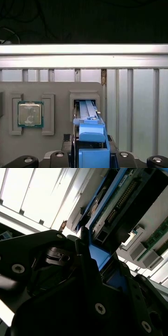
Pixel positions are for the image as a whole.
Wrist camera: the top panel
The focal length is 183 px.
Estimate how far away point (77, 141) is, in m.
0.134
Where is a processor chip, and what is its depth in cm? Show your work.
Position in the image: (31, 114)
Endpoints: (17, 114), (43, 114)
Size in pixels = 43 - 17 = 26 px
Physical size ≈ 3.6 cm
Distance from the camera = focal length × physical size / size in pixels = 183 × 3.6 / 26 = 25.3 cm
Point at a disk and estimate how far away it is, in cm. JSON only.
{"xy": [90, 117], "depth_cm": 16.7}
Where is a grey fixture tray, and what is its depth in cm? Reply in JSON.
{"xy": [55, 90], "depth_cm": 27.1}
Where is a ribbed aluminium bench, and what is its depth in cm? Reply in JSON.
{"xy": [161, 110], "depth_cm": 28.0}
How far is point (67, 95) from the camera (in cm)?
27.2
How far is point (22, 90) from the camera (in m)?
0.270
